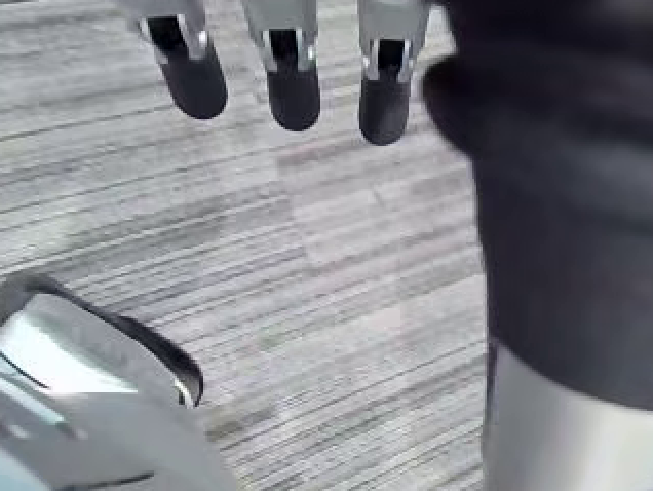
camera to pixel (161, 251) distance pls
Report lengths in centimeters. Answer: Its depth is about 54.4 centimeters.
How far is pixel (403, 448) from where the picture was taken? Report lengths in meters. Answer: 0.591 meters from the camera.
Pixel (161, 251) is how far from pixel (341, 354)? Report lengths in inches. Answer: Estimated: 7.3 inches.
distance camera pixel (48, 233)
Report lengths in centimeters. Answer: Maybe 52.3 centimeters.
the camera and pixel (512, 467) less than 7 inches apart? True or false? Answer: True
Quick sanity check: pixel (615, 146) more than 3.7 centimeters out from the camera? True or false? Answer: True
